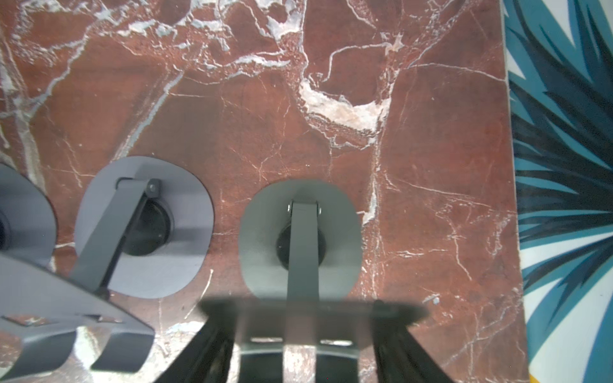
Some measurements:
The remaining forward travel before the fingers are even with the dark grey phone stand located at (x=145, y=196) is 5.0 centimeters.
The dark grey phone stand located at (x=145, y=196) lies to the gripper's left.
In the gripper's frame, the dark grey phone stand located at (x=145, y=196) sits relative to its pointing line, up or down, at 2.7 centimeters up.
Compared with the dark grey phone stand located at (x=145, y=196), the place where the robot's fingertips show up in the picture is lower.
